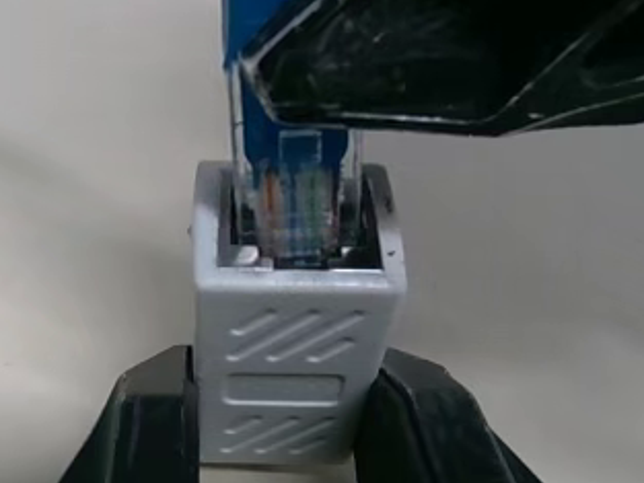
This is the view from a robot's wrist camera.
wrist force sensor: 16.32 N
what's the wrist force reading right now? 16.32 N
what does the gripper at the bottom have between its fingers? it's holding a grey boxy socket with raised slanted ridges on its front.
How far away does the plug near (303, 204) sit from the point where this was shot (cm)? Approximately 7.9 cm.
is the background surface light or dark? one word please light
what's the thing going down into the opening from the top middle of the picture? it's a blue cable with a clear plastic plug on its end.
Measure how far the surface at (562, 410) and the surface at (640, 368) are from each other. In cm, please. That's roughly 1.6 cm.
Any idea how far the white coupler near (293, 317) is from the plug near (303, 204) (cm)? Roughly 1.1 cm in a straight line.
